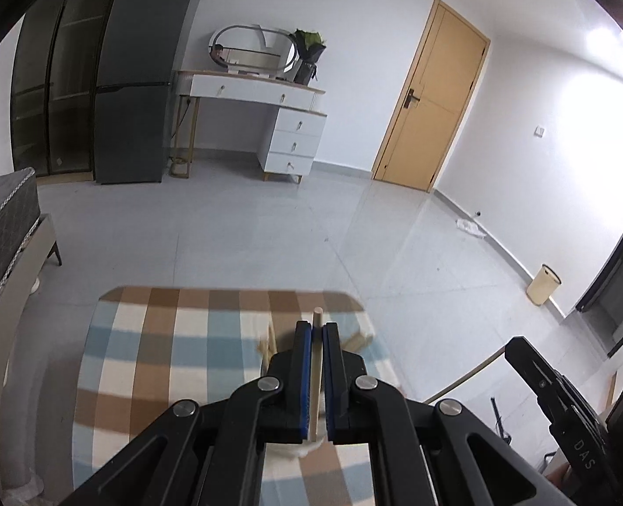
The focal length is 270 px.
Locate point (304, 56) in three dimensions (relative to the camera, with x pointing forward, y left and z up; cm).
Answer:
(158.8, 5.2, 143.7)

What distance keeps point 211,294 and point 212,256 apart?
0.653 meters

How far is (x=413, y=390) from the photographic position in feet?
2.777

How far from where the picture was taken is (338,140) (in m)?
2.298

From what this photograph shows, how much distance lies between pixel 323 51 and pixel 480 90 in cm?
188.0

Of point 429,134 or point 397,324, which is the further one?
point 429,134

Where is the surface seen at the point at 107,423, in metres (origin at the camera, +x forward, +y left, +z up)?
(0.251, 0.304, -0.246)

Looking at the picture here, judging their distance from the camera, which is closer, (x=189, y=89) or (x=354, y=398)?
(x=354, y=398)

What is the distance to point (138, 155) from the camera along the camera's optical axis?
1331 millimetres

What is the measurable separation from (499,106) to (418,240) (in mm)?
1914

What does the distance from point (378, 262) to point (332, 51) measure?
170.0cm

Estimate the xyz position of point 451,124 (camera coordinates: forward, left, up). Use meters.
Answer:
(2.484, -1.546, 1.450)

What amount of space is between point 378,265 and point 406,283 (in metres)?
0.179

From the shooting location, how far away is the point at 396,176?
2745 mm

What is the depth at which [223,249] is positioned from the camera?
1.185m

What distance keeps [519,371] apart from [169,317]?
1.686 ft

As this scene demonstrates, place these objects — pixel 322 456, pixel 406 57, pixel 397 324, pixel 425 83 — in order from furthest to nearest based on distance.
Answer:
pixel 425 83 > pixel 406 57 > pixel 397 324 > pixel 322 456

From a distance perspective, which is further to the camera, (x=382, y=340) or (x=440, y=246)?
(x=440, y=246)

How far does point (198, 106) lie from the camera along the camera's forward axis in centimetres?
153.1

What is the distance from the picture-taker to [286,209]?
163.5 centimetres

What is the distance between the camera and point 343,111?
211.4 centimetres

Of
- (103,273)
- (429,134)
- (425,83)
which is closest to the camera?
(103,273)

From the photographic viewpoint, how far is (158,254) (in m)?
1.038
